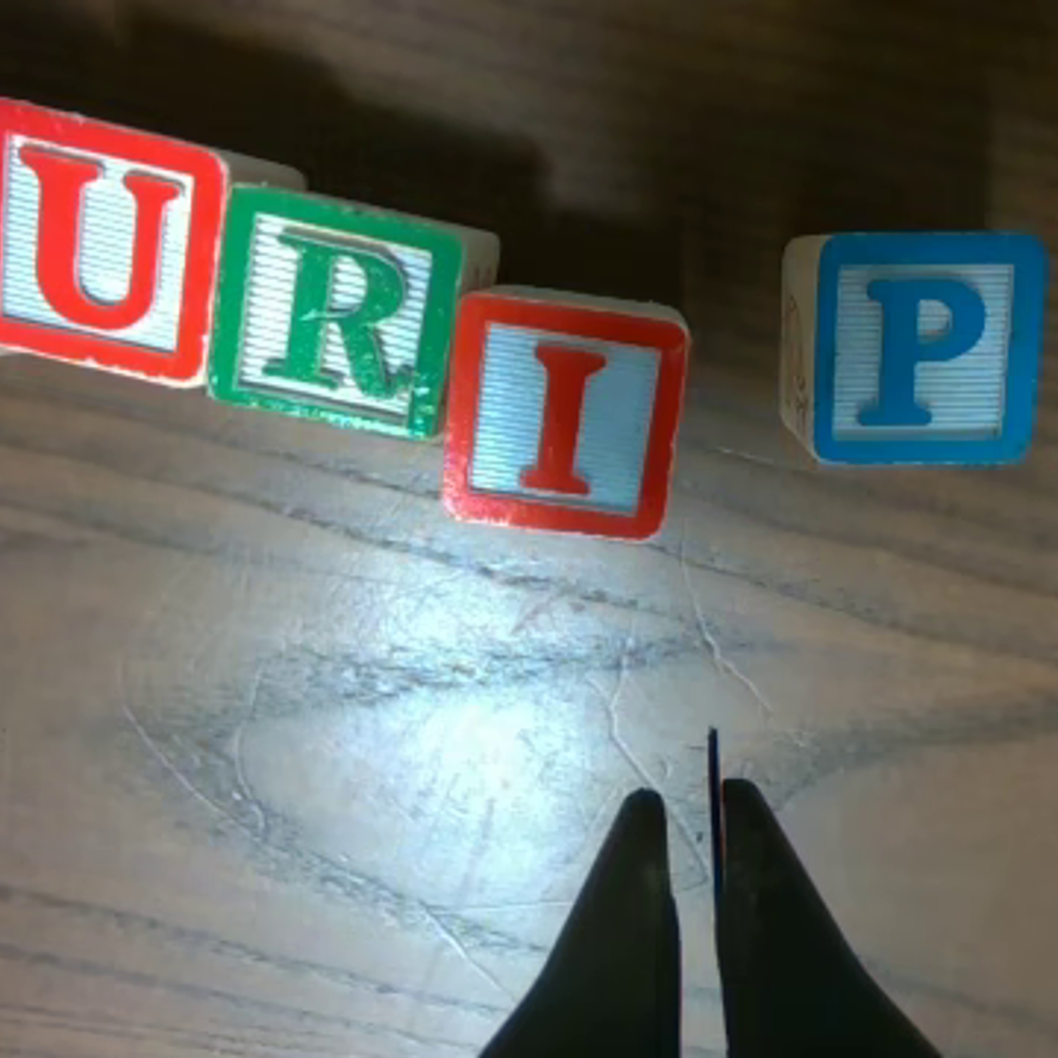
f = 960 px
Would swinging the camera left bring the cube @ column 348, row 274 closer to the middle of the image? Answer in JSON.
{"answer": "yes"}
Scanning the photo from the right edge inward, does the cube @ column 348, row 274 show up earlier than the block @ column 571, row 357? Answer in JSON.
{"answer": "no"}
